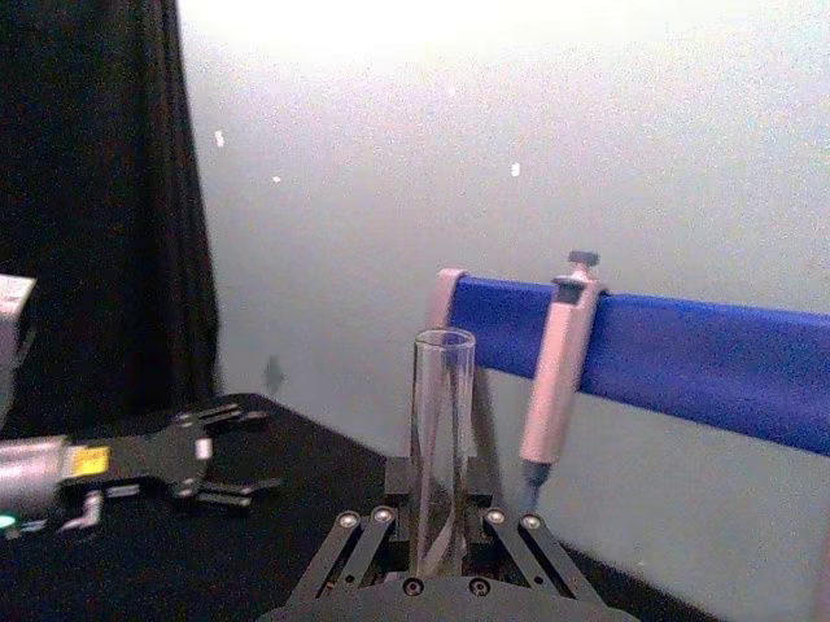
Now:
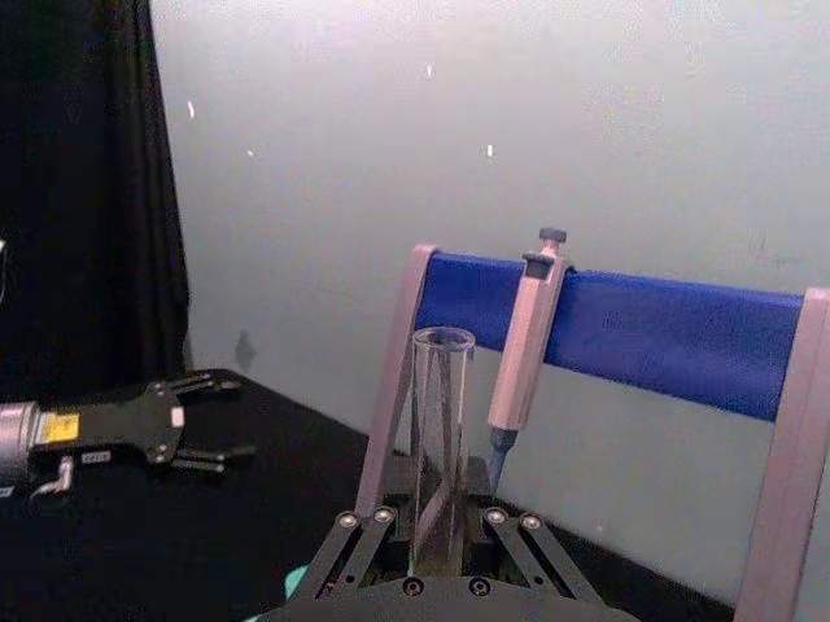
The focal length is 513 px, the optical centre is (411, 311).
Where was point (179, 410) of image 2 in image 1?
[205, 441]
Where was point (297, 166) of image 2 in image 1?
[322, 192]
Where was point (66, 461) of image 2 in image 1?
[93, 496]
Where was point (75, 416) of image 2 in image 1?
[103, 449]
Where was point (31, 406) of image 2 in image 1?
[61, 439]
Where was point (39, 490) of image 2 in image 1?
[66, 525]
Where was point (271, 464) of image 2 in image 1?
[299, 493]
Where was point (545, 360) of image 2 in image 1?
[578, 389]
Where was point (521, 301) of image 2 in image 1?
[552, 327]
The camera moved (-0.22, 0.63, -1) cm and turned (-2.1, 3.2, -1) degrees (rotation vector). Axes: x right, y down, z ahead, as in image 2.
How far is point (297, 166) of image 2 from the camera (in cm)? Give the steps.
Match in image 1: (322, 192)
Lens distortion: small
Without the rotation = (322, 192) rotated by (2.1, -3.2, 1) degrees = (293, 169)
Shift in x = 293 − 297 = -4 px, too small to triangulate
Estimated depth ≈ 70.5 cm
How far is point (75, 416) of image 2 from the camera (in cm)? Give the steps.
Match in image 1: (103, 449)
Lens distortion: small
Without the rotation = (103, 449) rotated by (2.1, -3.2, 1) degrees = (63, 428)
Shift in x = 63 − 75 = -12 px
Pixels from centre = 63 − 411 = -348 px
Depth = (focal length × move right − pixels from centre × move ahead) ÷ shift = (513 × (-0.22) − (-348) × (-1)) ÷ (-12) = (-112.86 − 348) ÷ (-12) = -460.86 ÷ (-12) = 38.4 cm
